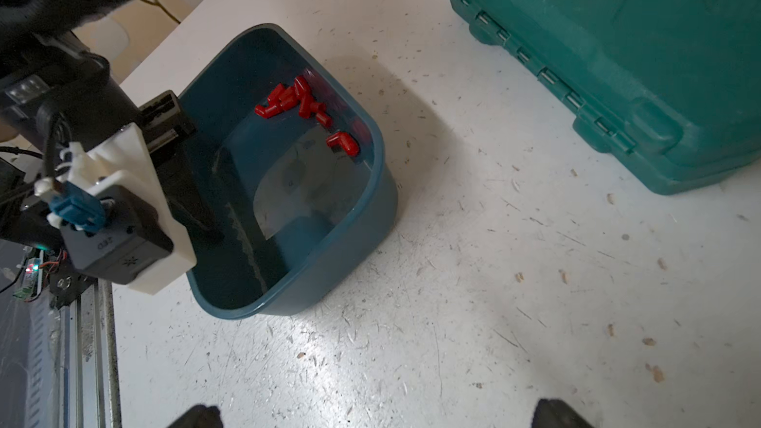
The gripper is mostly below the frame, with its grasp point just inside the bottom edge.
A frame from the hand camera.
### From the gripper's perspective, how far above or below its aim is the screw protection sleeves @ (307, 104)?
up 2.2 inches

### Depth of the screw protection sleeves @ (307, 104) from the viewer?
12.2 inches

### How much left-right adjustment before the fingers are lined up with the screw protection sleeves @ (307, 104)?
left 2.4 inches

